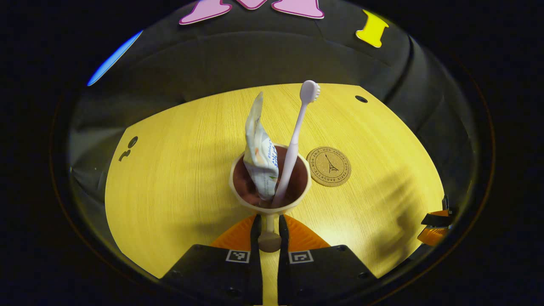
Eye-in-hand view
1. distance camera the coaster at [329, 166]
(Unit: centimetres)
Looks like 23.9 centimetres.
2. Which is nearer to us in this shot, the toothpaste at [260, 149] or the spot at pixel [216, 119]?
The toothpaste at [260, 149] is nearer the lens.
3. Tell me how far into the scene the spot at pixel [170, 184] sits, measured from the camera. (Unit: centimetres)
Its depth is about 21.1 centimetres.
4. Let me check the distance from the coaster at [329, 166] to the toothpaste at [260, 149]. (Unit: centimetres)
That's roughly 17.9 centimetres.
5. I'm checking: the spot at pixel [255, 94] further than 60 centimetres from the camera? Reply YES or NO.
NO.
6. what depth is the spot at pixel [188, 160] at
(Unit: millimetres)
The camera is 243 millimetres from the spot at pixel [188, 160].
